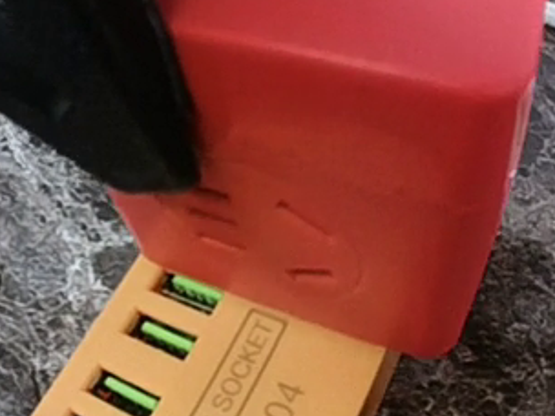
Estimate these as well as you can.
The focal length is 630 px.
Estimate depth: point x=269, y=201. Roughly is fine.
3 inches
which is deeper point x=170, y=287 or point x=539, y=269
point x=539, y=269
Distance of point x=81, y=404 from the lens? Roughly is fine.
4 inches
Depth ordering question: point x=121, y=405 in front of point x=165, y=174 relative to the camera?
no
